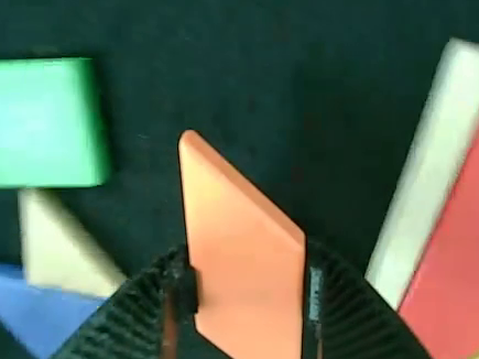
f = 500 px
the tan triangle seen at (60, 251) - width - 1.5 in
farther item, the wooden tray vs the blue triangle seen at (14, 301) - The blue triangle
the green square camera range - 5.8 in
